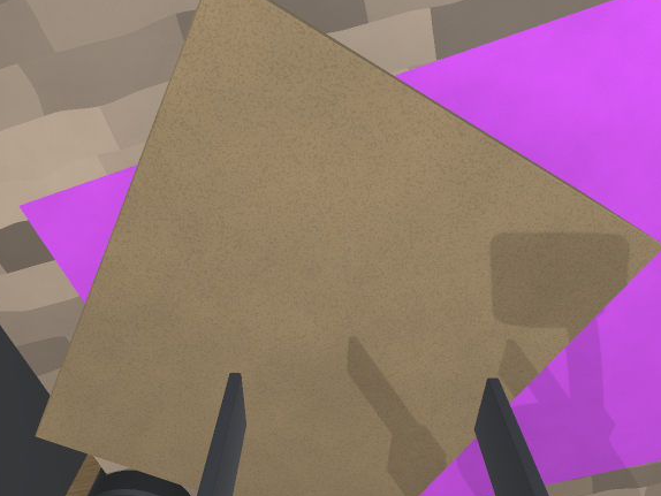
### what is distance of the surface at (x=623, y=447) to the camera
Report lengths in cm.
36.7 cm

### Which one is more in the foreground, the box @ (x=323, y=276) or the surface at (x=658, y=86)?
the box @ (x=323, y=276)

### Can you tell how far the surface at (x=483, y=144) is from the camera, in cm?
18.1 cm

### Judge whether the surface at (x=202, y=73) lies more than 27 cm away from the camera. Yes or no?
no

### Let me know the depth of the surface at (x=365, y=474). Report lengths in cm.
26.4 cm

